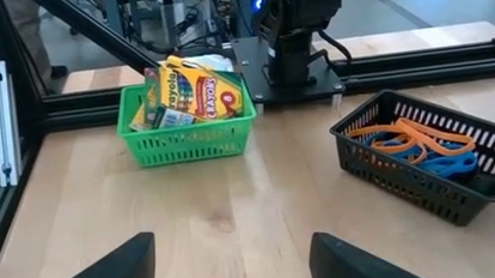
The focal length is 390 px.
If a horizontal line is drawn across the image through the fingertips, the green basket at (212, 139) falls above it.
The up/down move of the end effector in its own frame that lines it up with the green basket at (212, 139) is 2.0 in down.
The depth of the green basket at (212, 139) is 17.3 in.
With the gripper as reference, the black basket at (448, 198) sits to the right.
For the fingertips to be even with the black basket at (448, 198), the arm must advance 8.6 in.
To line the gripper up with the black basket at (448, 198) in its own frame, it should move 8.1 in right and 3.0 in down.
